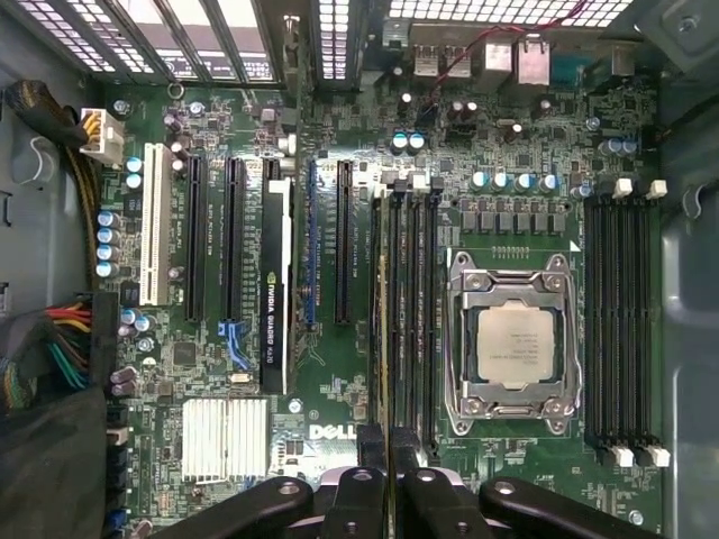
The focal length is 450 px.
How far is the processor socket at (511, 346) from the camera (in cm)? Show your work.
Physical span ≈ 8.2 cm
Opposite edges: (510, 271), (512, 418)
Apparent span = √((512 − 510)² + (418 − 271)²) = 147 px
Depth = focal length × physical span ÷ apparent span = 450 × 8.2 ÷ 147 = 25.1 cm
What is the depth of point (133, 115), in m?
0.25
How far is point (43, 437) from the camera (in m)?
0.17
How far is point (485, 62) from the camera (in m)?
0.23
